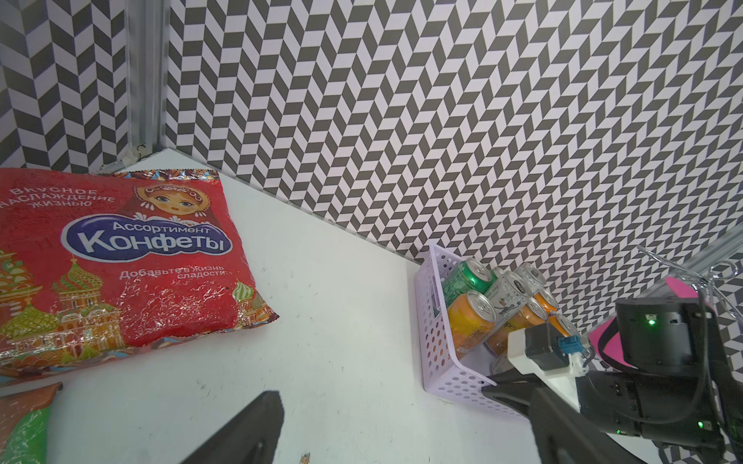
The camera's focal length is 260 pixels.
1. In the unaltered camera image, is the green can at [470, 276] to the right or left of the gripper?
[1] left
[2] right
[2] right
2. To approach the green can at [470, 276] from its side facing away from the gripper, should you come in from the right or left, in the camera's view?
[1] right
[2] left
[1] right
